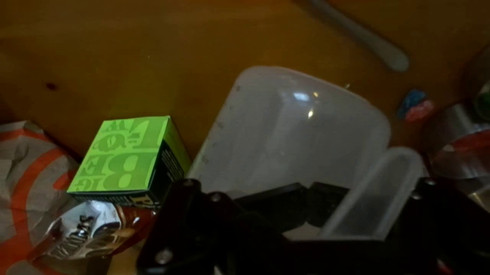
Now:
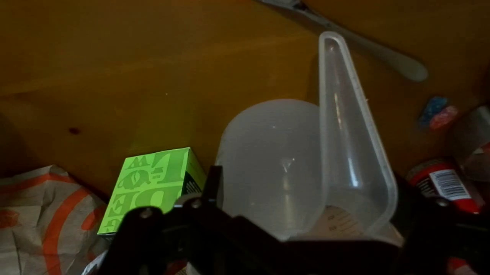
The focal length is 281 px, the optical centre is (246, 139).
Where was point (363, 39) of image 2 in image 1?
[349, 21]
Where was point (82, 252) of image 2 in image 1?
[52, 210]
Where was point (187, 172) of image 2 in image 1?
[164, 140]
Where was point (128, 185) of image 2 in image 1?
[103, 148]
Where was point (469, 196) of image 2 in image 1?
hidden
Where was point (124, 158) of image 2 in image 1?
[102, 121]
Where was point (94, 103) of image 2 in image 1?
[73, 59]
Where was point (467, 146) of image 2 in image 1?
[438, 141]
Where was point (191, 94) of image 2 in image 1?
[174, 61]
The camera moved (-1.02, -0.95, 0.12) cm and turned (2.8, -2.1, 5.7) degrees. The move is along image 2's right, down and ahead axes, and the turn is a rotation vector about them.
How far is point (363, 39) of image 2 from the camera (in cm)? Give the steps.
Same point in image 1: (349, 21)
Lens distortion: small
Without the rotation = (349, 21) rotated by (-2.8, 2.1, -5.7) degrees = (347, 25)
Disparity in x = 347 - 363 = -16 px
Pixels from centre = 347 - 246 = 101 px
Depth = (focal length * move right - pixels from centre * move ahead) / disparity = (281 * (-1.02) - 101 * 0.12) / (-16) = (-286.62 - 12.12) / (-16) = -298.74 / (-16) = 18.7 cm
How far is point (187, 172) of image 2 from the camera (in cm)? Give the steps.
Same point in image 1: (164, 140)
Lens distortion: small
Without the rotation = (164, 140) rotated by (-2.8, 2.1, -5.7) degrees = (176, 161)
Disparity in x = 176 - 187 = -11 px
Pixels from centre = 176 - 246 = -70 px
Depth = (focal length * move right - pixels from centre * move ahead) / disparity = (281 * (-1.02) - (-70) * 0.12) / (-11) = (-286.62 - (-8.4)) / (-11) = -278.22 / (-11) = 25.3 cm
